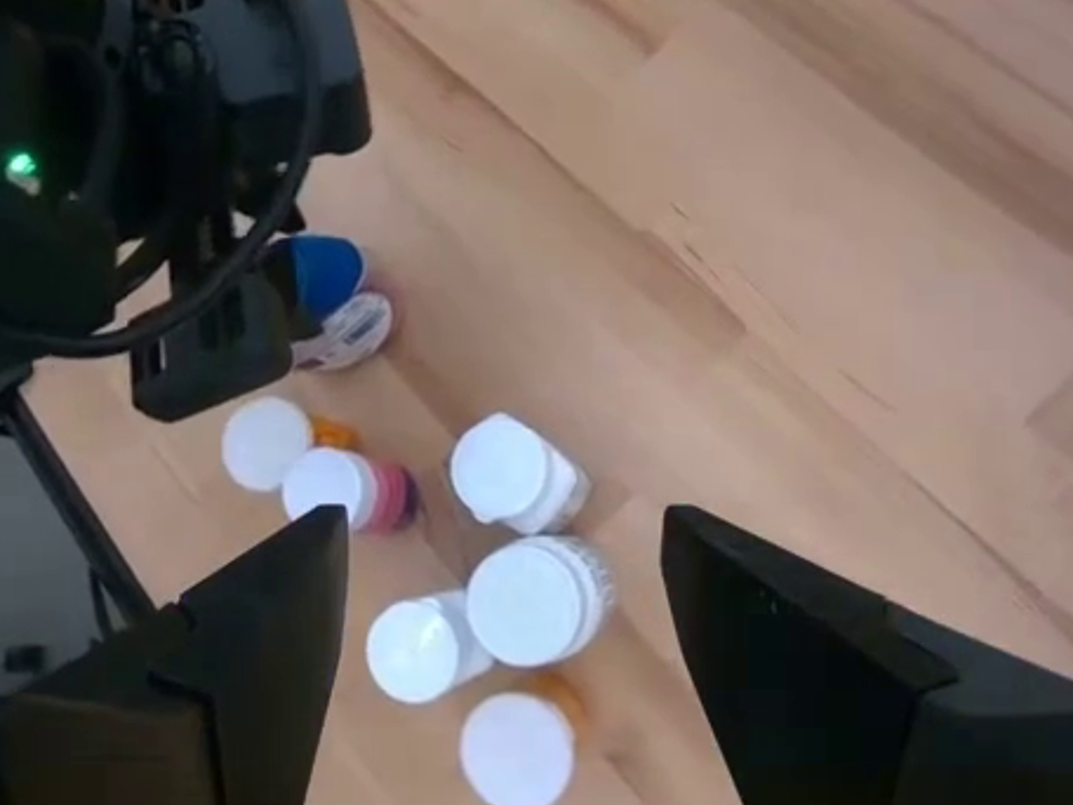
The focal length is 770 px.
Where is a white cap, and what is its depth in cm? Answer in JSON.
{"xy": [518, 749], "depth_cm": 29.9}
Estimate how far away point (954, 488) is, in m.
0.33
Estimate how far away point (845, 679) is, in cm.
6.7
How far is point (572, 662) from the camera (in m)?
0.36
